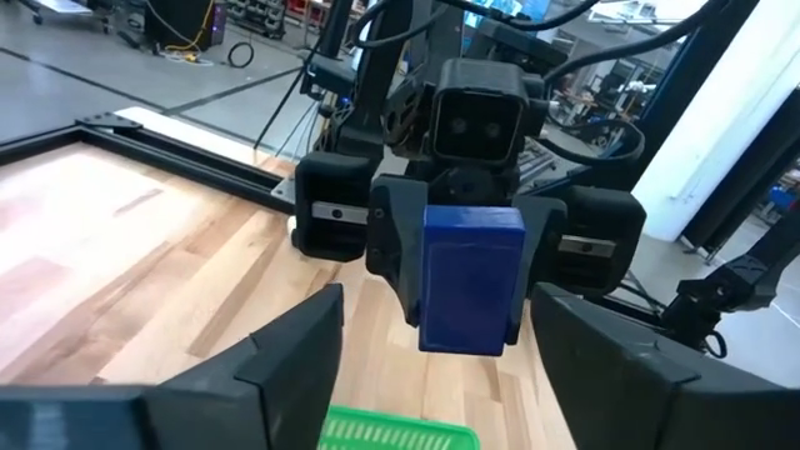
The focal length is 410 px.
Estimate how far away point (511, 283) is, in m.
0.14
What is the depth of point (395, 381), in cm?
40.2
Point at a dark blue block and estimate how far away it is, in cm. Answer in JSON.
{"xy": [473, 236], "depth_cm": 13.6}
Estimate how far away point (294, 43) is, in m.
5.24
